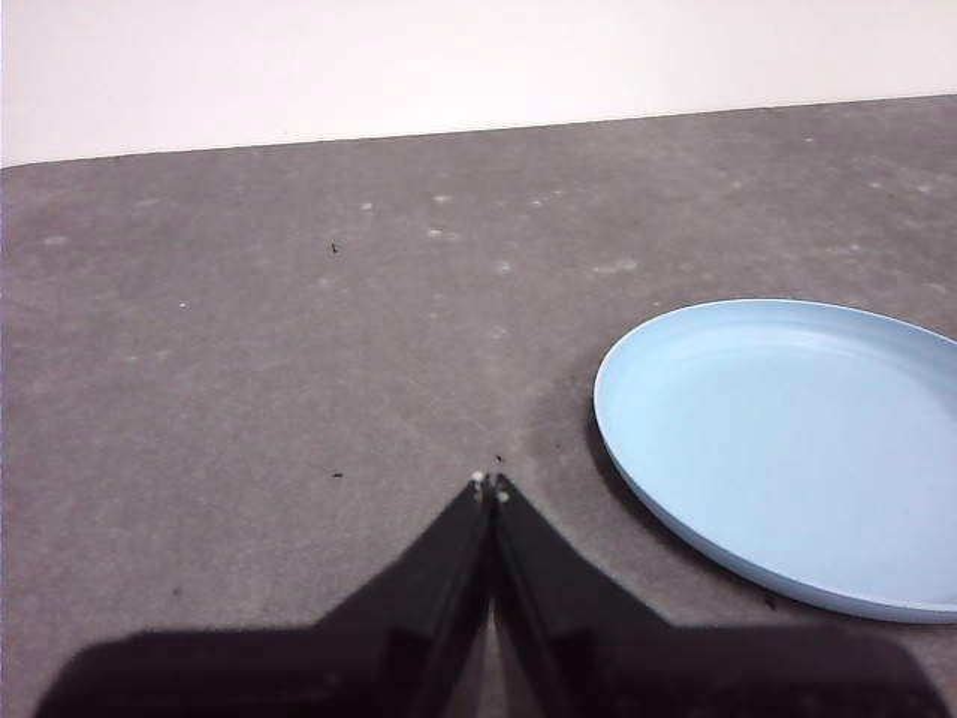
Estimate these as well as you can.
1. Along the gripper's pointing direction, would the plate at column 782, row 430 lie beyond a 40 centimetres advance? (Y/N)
N.
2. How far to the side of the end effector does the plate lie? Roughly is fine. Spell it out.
Right: fourteen centimetres.
